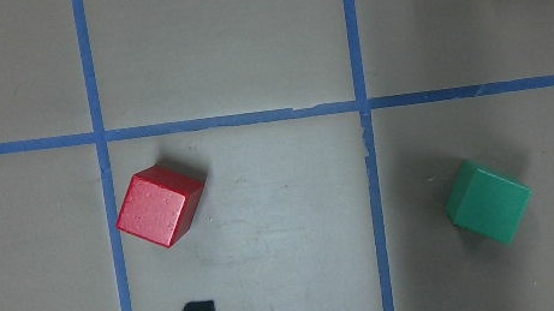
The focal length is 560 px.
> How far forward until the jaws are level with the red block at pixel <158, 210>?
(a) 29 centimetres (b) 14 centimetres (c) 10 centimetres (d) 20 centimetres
a
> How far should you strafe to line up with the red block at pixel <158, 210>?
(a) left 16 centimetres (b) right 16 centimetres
a
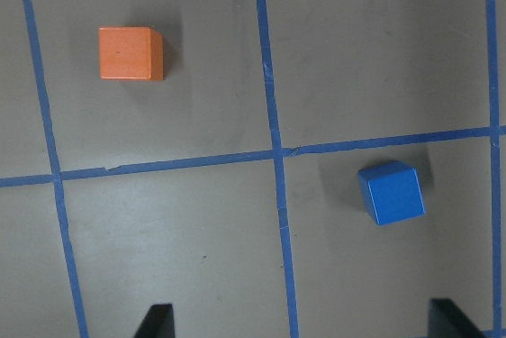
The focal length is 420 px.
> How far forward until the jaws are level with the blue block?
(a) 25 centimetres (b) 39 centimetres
a
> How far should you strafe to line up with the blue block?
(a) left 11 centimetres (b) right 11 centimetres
b
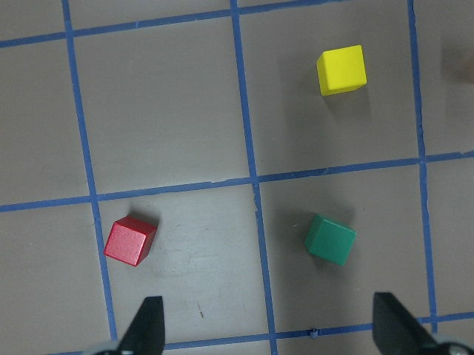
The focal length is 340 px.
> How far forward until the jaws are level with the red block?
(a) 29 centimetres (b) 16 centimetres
a
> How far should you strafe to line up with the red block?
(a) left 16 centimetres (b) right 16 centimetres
a
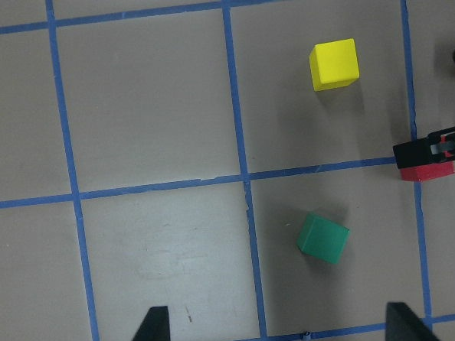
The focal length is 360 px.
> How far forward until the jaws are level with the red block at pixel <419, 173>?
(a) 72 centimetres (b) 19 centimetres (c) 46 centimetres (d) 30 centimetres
d
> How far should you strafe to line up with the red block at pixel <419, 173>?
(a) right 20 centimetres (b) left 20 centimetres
a
